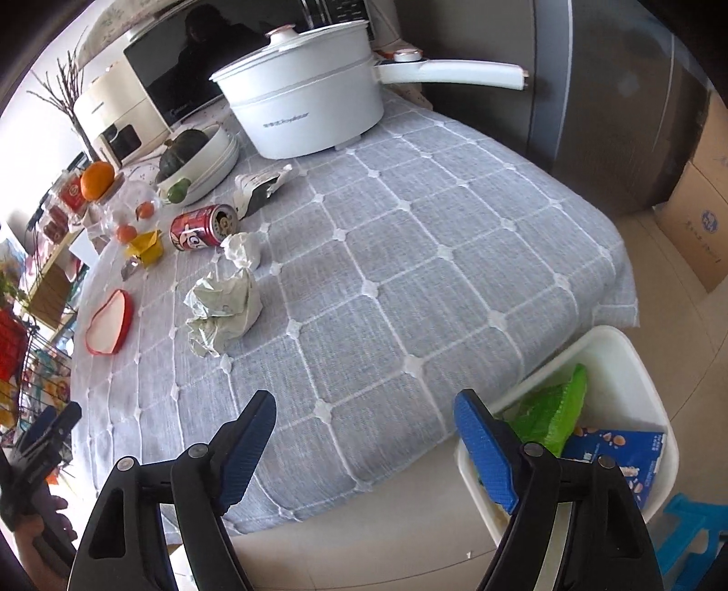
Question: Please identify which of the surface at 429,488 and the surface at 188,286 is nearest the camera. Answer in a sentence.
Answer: Of the surface at 429,488 and the surface at 188,286, nearest the camera position is the surface at 188,286.

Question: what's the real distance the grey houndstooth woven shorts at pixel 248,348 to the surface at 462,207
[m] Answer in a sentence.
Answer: I don't see the grey houndstooth woven shorts anywhere in the frame.

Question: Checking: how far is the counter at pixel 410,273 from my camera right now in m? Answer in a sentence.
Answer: The counter at pixel 410,273 lies at roughly 0.224 metres from the camera.

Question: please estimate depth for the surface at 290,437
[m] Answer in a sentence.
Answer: The depth of the surface at 290,437 is 0.186 metres.

